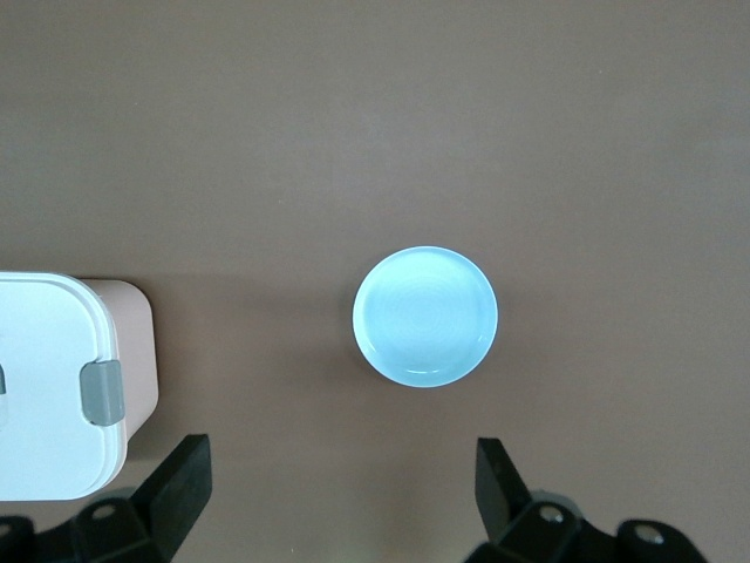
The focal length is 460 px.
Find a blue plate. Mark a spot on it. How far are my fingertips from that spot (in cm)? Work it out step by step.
Where the fingertips would meet: at (348, 448), depth: about 16.4 cm
Blue plate: at (425, 305), depth: about 59.2 cm
Forward = object depth - fingertip depth = 59.2 - 16.4 = 42.8 cm
Right of the fingertips: about 7.3 cm
Down from the fingertips: about -3.1 cm
Total distance = sqrt(forward^2 + right^2 + down^2) = sqrt(42.8^2 + 7.3^2 + (-3.1)^2) = 43.5 cm
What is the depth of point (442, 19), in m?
0.544
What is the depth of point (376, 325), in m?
0.594
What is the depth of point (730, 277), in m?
0.594
